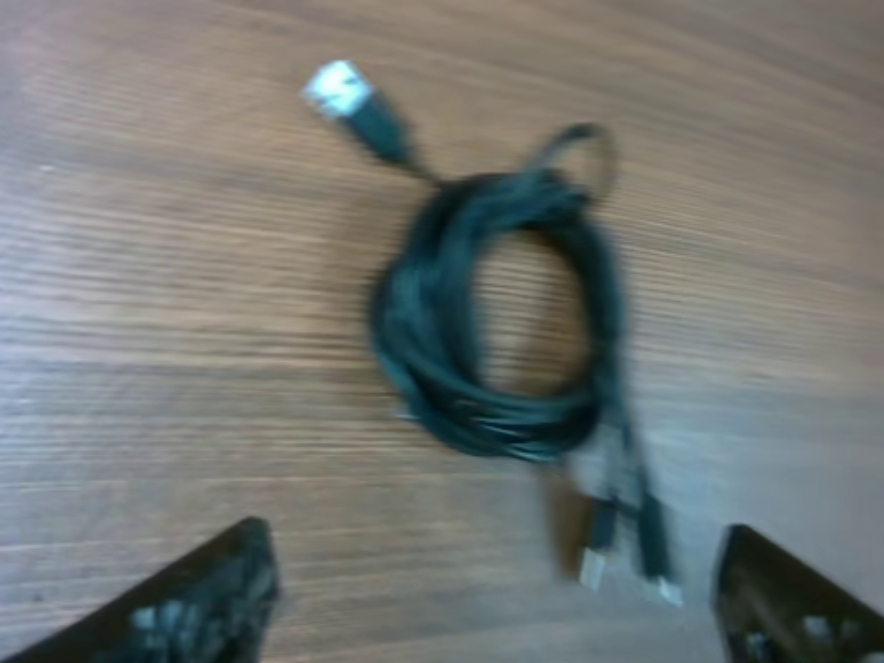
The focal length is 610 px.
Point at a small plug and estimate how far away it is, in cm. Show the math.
Pixel: (603, 508)
Edge pixels: (592, 589), (605, 499)
Apparent size = √((605 − 592)² + (589 − 499)²) = 91 px
Physical size ≈ 3.0 cm
Depth = focal length × physical size ÷ apparent size = 610 × 3.0 ÷ 91 = 20.1 cm
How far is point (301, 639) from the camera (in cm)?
16.8
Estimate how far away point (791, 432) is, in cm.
25.4
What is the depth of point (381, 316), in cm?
17.7
